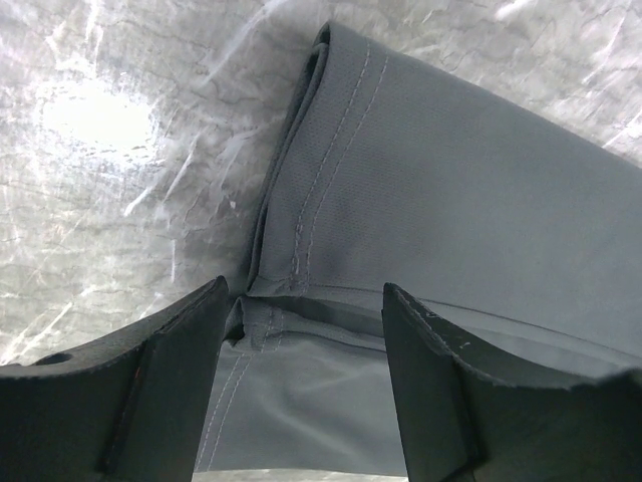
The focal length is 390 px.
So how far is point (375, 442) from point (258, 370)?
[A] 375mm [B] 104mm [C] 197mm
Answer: B
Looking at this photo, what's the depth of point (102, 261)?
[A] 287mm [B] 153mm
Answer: B
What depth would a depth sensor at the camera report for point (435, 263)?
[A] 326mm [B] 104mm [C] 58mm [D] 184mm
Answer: D
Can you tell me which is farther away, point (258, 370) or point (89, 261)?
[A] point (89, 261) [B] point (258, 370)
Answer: B
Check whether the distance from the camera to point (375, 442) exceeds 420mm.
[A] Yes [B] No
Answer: B
